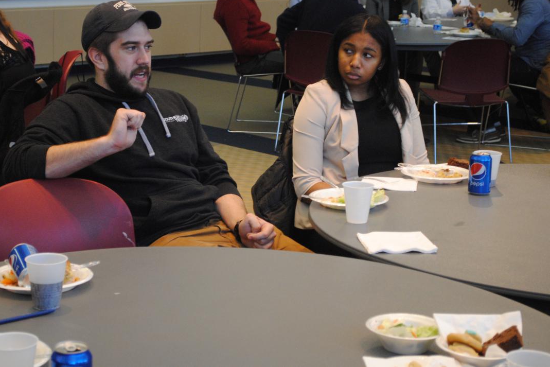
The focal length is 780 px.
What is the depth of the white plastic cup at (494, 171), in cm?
244.5
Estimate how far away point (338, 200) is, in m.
2.217
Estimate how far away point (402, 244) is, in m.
1.865
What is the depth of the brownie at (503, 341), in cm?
123.7
